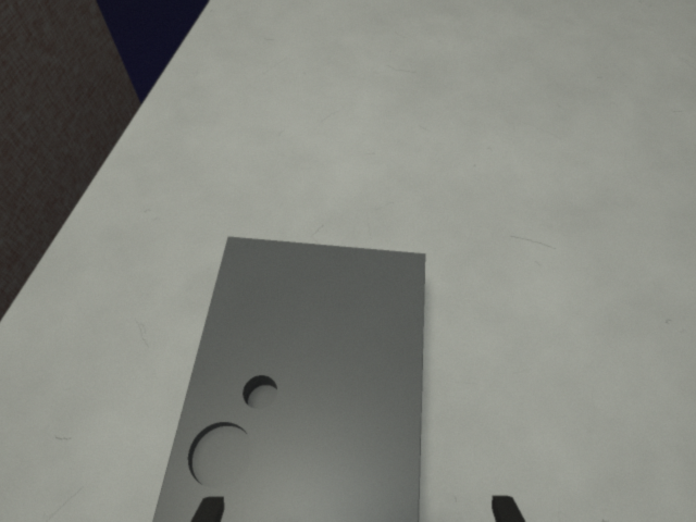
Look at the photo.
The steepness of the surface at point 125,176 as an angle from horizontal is 0°.
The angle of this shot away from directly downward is 31°.
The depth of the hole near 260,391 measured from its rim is 1.5 centimetres.
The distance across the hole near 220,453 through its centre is 2.7 centimetres.
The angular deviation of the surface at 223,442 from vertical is 90°.
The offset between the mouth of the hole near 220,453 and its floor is 0.8 centimetres.
